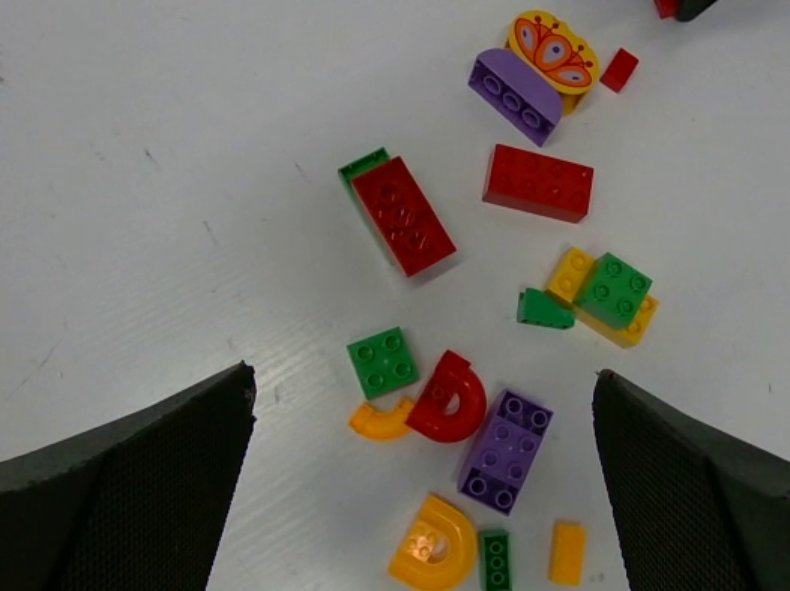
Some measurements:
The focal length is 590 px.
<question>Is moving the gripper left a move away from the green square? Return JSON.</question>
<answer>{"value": false}</answer>
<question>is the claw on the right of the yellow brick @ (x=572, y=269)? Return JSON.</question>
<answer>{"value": false}</answer>
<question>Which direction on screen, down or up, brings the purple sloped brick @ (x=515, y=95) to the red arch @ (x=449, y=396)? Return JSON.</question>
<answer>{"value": "down"}</answer>
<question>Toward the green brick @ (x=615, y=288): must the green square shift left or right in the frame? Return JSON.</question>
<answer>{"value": "right"}</answer>
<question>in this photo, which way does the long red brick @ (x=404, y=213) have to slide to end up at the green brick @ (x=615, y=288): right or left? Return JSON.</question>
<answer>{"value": "right"}</answer>
